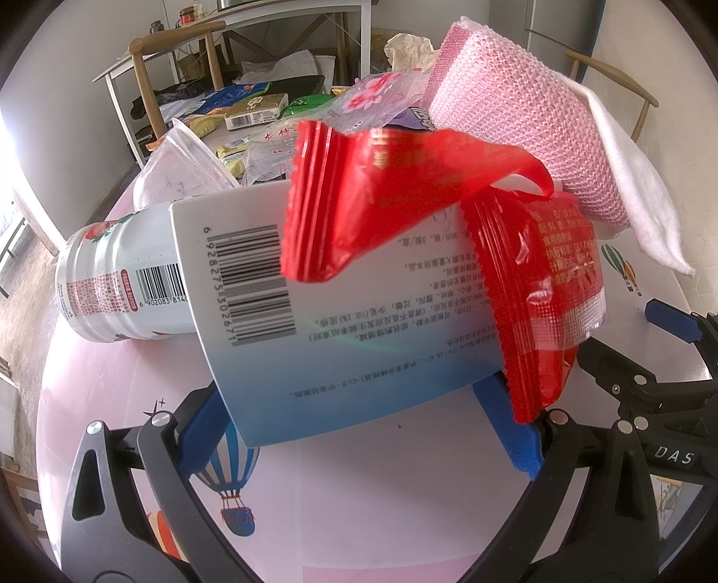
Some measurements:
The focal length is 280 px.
Can you estimate how far pixel x=278, y=409 is from pixel x=293, y=450? Measure in centimetres. Roughly is fine. Use a full sentence. The 3D distance between pixel x=293, y=450 and pixel x=278, y=409 comes to 8 centimetres.
At what distance from the camera does pixel x=499, y=480 appear? Measure in centimetres. Roughly is fine. Use a full sentence. Pixel x=499, y=480 has a depth from the camera of 12 centimetres.
Could you estimate how far pixel x=586, y=366 is from the camera? Measure in centimetres. Roughly is fine. Use a full sentence. Looking through the camera, pixel x=586, y=366 is about 16 centimetres away.
Give me the depth of pixel x=299, y=295. Measure in centimetres. Roughly is fine. Use a full sentence. Pixel x=299, y=295 sits 7 centimetres from the camera.
please estimate depth for pixel x=385, y=63
Measure in centimetres. Roughly is fine. Use a full sentence. Pixel x=385, y=63 appears at a camera distance of 107 centimetres.
Less than 20 centimetres between the lens and pixel x=278, y=409? (yes/no) yes
How much is the distance from pixel x=499, y=480 to pixel x=385, y=63? Measure in centimetres. Roughly is fine. Use a full sentence. The estimated distance from pixel x=385, y=63 to pixel x=499, y=480 is 159 centimetres.
distance from camera to pixel x=326, y=440? Measure in centimetres. Roughly is fine. Use a full sentence. Pixel x=326, y=440 is at a depth of 15 centimetres.
